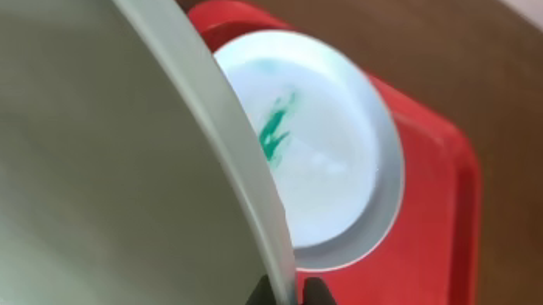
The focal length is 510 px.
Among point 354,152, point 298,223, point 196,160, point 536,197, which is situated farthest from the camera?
point 536,197

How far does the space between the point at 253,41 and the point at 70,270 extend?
0.288 m

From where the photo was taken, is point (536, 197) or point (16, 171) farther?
point (536, 197)

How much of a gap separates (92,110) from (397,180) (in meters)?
0.346

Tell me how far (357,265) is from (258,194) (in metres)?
0.330

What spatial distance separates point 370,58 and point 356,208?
155 mm

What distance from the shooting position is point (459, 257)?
0.438 meters

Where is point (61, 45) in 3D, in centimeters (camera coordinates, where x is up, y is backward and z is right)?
(2.0, -9.5, -3.9)

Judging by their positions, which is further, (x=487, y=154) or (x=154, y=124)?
(x=487, y=154)

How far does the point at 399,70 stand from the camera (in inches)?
19.33

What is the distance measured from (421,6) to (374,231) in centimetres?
28.1

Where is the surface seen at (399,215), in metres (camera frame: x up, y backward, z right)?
(-0.053, -0.426, 0.108)

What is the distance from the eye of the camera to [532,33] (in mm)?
641

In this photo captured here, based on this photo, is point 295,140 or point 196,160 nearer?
point 196,160

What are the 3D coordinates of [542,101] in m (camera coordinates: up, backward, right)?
(0.062, -0.596, 0.330)

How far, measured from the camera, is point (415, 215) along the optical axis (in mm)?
435

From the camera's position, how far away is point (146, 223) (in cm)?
10.9

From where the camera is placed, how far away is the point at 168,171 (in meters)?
0.098

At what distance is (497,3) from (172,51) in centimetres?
65.3

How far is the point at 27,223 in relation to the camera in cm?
12.4

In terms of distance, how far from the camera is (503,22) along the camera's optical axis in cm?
61.3

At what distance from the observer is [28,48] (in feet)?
0.324

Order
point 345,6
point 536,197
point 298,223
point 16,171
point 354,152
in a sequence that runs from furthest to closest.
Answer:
1. point 536,197
2. point 345,6
3. point 354,152
4. point 298,223
5. point 16,171
